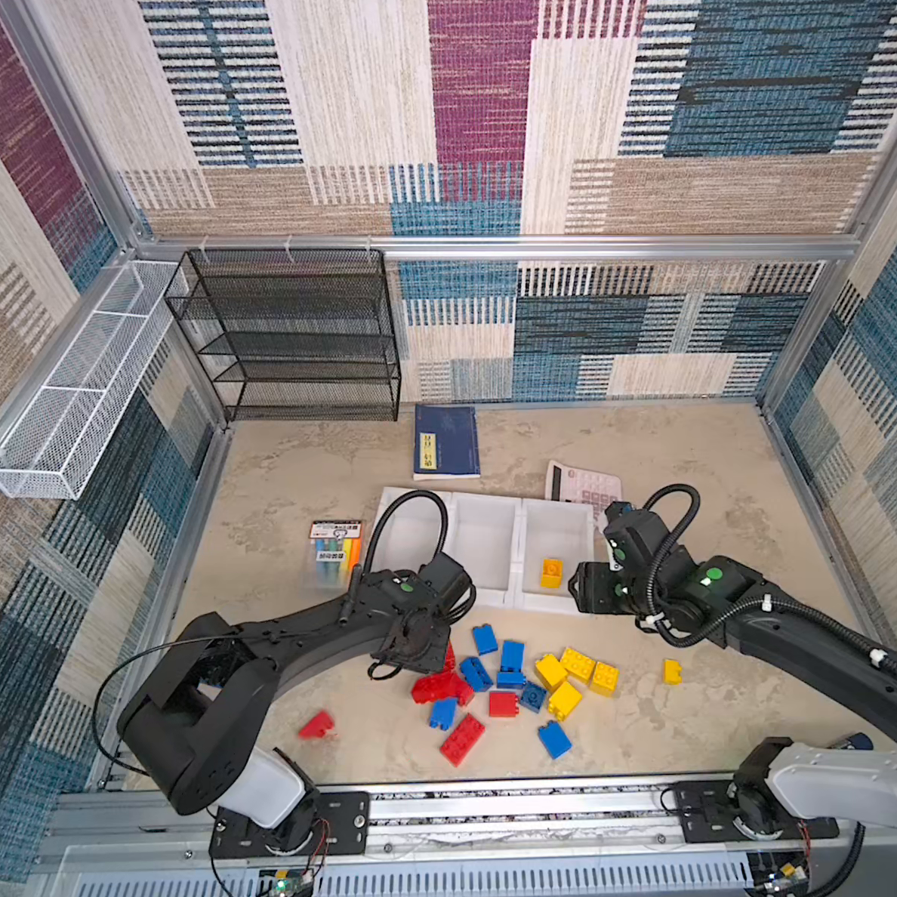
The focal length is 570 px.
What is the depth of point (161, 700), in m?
0.456
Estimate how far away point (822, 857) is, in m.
0.723
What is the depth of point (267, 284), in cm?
102.9
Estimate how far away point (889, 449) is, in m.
0.916
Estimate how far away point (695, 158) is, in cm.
87.6
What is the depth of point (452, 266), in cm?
101.7
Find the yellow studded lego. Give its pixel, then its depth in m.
(576, 663), 0.867 m
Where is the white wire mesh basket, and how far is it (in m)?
(45, 451), 0.711 m
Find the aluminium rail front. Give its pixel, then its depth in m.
(595, 839), 0.741 m
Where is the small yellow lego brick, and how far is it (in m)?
(674, 670), 0.865 m
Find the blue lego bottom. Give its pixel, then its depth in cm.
(556, 741), 80.7 cm
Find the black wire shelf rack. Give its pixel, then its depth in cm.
(281, 334), 111.3 cm
